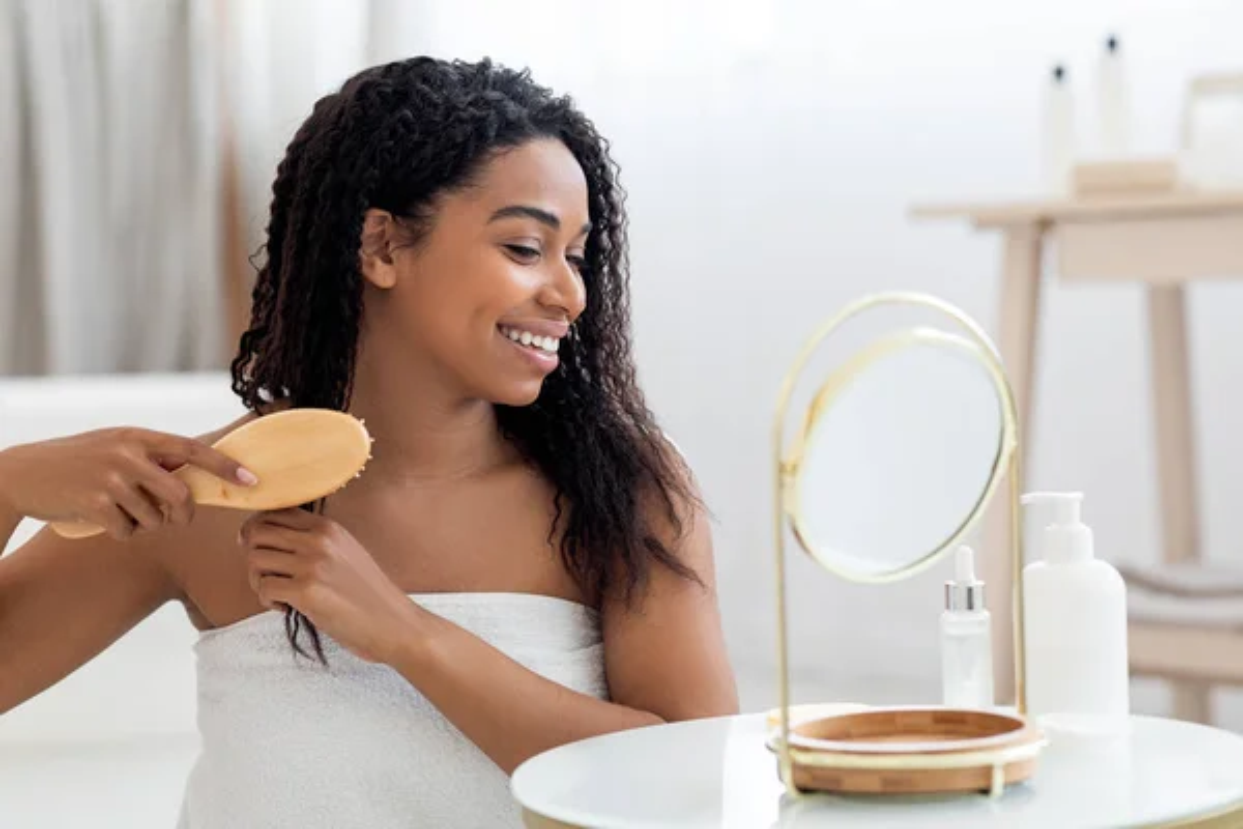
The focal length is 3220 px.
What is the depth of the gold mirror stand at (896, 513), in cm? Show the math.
Opposite edges: (902, 291), (909, 792)
Actual size ≈ 27.5 cm
Size in pixels = √((909 - 902)² + (792 - 291)²) = 501 px
Distance from the camera = focal length × actual size / size in pixels = 3220 × 27.5 / 501 = 176.7 cm
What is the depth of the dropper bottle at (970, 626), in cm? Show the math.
Opposite edges: (962, 544), (968, 707)
Actual size ≈ 9.6 cm
Size in pixels = √((968 - 962)² + (707 - 544)²) = 163 px
Distance from the camera = focal length × actual size / size in pixels = 3220 × 9.6 / 163 = 189.6 cm
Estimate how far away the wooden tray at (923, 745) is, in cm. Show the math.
Opposite edges: (772, 746), (1043, 746)
Actual size ≈ 14.6 cm
Size in pixels = 1043 - 772 = 271 px
Distance from the camera = focal length × actual size / size in pixels = 3220 × 14.6 / 271 = 173.5 cm
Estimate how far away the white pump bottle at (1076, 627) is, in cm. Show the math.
Opposite edges: (1071, 491), (1079, 733)
Actual size ≈ 14.3 cm
Size in pixels = √((1079 - 1071)² + (733 - 491)²) = 242 px
Distance from the camera = focal length × actual size / size in pixels = 3220 × 14.3 / 242 = 190.3 cm
